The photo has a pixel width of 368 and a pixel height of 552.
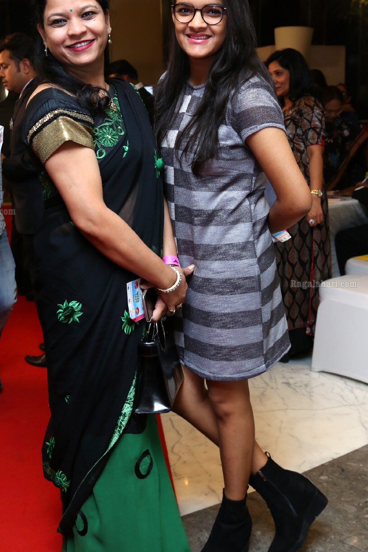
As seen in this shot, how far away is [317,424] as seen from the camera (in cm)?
264

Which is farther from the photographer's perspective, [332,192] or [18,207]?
[332,192]

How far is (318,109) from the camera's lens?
3.12 metres

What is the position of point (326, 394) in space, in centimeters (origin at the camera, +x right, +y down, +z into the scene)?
(66, 55, 293)

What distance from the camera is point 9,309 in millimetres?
2989

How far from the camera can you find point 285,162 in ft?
4.74

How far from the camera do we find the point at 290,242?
317cm

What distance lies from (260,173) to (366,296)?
1.57 meters

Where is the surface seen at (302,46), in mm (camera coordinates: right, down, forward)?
(1346, -2616, 7183)

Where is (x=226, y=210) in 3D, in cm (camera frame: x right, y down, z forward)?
(10, -16, 151)

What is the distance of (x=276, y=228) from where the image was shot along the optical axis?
5.31ft

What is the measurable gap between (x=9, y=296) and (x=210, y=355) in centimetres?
162

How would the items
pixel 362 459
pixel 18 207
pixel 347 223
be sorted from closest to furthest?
pixel 362 459 → pixel 18 207 → pixel 347 223

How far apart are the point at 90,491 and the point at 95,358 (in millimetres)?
335

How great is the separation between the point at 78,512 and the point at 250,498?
78 cm

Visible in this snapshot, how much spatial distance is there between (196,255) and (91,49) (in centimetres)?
54

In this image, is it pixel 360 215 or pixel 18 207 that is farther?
pixel 360 215

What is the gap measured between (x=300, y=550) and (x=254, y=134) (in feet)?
4.02

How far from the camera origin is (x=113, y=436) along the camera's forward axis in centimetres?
150

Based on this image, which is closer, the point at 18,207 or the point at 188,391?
the point at 188,391

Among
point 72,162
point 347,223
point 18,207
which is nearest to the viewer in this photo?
point 72,162

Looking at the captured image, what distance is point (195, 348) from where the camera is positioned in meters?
1.64

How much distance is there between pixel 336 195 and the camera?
14.2 feet
